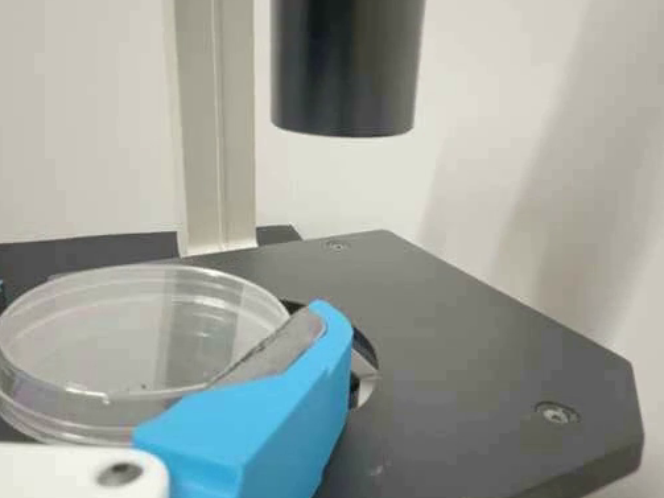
<question>What distance separates the spot at 539,48 from the camera?</question>
<answer>38.4 cm</answer>
<question>Say the depth of the spot at 603,200.</question>
<answer>36.1 cm</answer>
<question>which is deeper the spot at 555,106 or the spot at 464,131</question>
<answer>The spot at 464,131</answer>
<question>How far off is the spot at 539,64 from whoever took this picture?</question>
<answer>38.6 cm</answer>
<question>How far is the spot at 539,64 to the spot at 205,68?</question>
<answer>22.9 cm</answer>
